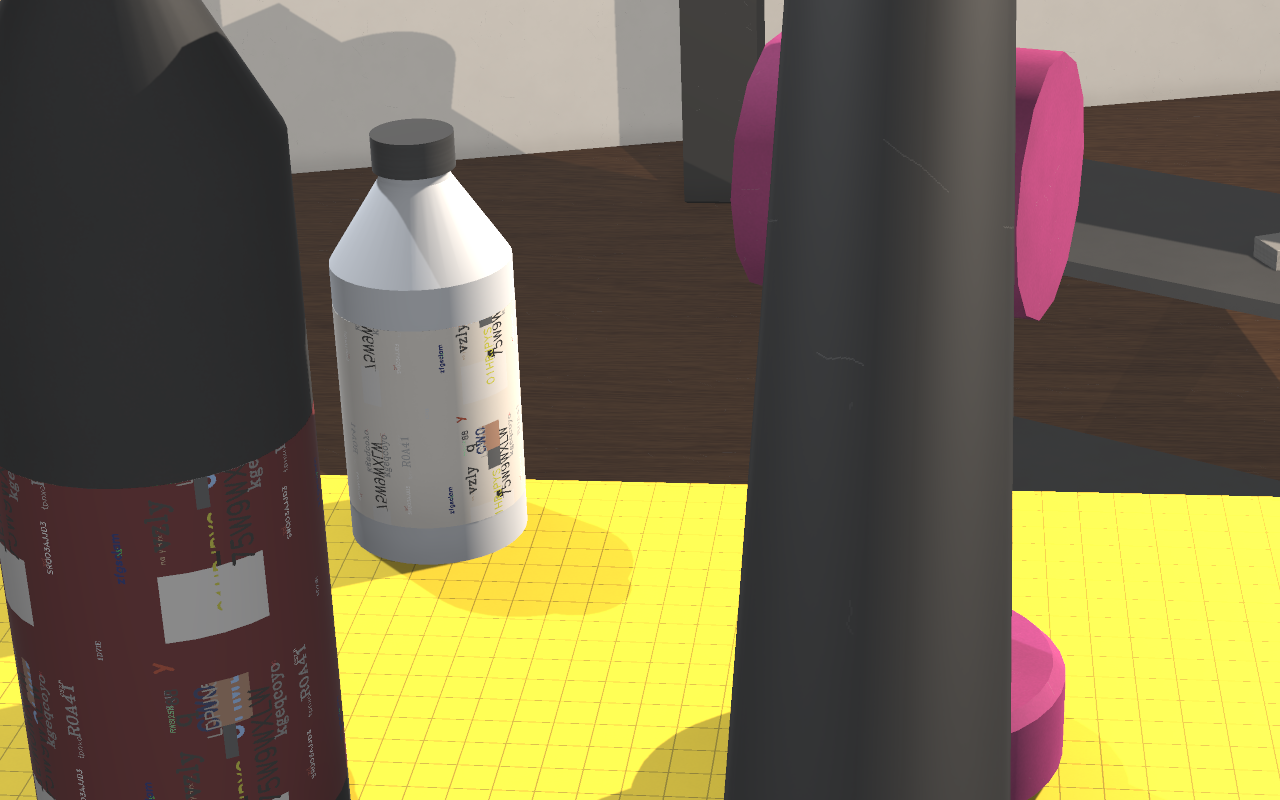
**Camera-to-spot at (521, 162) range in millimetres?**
4116 millimetres

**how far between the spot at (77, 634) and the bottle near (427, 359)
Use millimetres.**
256 millimetres

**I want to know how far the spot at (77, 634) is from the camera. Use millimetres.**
654 millimetres

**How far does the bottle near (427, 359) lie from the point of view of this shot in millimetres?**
888 millimetres

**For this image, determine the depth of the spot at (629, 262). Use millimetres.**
3685 millimetres

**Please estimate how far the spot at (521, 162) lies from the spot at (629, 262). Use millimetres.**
504 millimetres

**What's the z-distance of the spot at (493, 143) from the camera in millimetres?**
4139 millimetres

